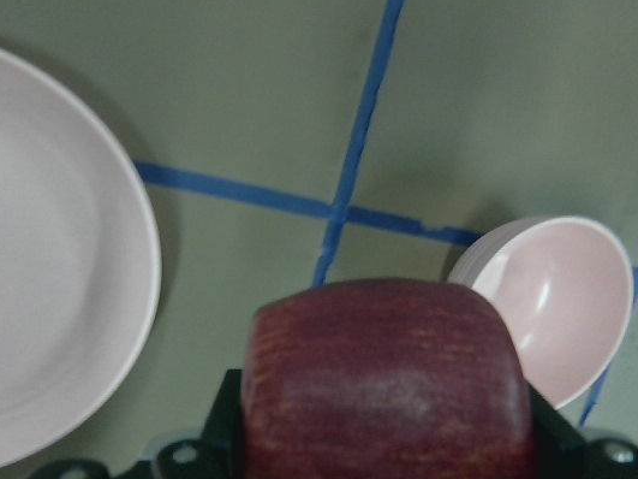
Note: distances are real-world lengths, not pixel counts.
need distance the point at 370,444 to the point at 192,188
Roughly 20.2 cm.

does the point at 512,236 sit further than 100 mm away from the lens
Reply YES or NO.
YES.

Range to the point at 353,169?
Roughly 31.2 cm.

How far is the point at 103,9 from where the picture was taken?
Roughly 25.7 cm.

